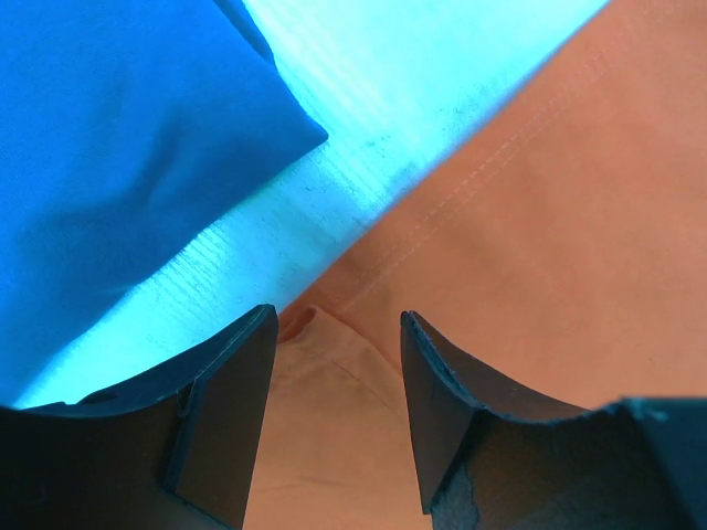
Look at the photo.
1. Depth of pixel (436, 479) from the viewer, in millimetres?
about 85 mm
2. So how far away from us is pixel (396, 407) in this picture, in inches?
about 7.4 in
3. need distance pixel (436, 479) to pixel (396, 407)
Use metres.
about 0.104 m
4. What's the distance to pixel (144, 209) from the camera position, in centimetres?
about 13.2 cm
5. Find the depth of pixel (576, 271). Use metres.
about 0.182 m
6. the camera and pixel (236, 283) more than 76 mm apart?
yes
